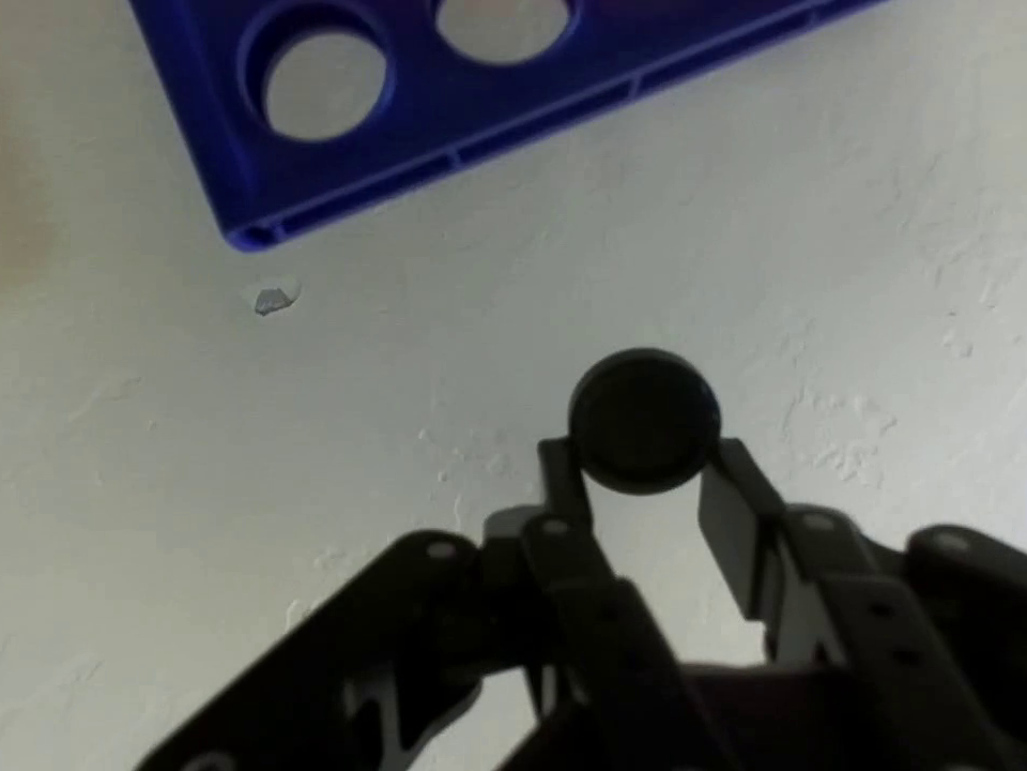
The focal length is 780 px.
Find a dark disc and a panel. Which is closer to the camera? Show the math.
Dark disc: at (644, 412), depth ≈ 16.7 cm
Panel: at (424, 107), depth ≈ 13.7 cm
Depths: 13.7 < 16.7
Answer: panel
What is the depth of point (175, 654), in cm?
27.9
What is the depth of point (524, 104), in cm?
13.6
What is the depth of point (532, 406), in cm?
29.4
